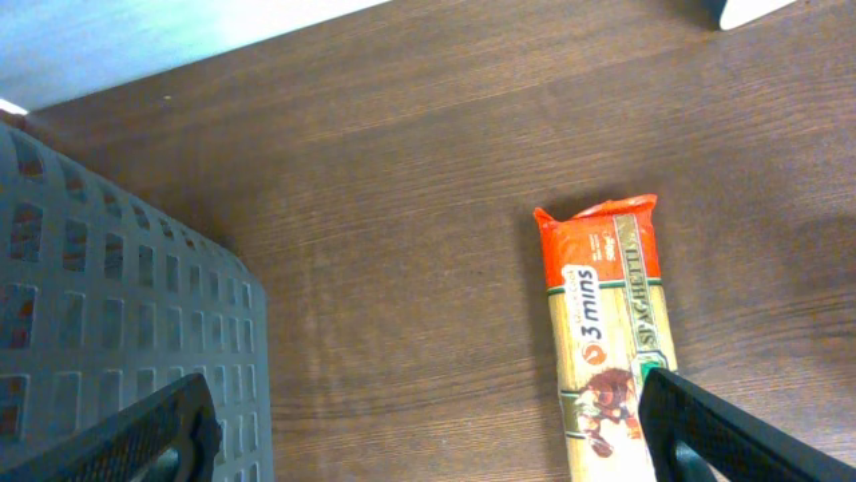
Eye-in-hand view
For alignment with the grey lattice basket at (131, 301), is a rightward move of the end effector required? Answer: No
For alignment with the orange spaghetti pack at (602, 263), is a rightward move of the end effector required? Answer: Yes
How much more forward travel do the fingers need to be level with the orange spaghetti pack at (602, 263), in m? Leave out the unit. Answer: 0.21
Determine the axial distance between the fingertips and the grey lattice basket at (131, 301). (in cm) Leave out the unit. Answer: 12
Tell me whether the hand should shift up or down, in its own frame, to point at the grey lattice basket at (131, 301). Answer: down
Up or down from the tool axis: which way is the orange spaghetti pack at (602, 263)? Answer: down
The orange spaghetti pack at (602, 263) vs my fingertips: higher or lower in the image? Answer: Higher
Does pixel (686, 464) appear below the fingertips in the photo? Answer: Yes
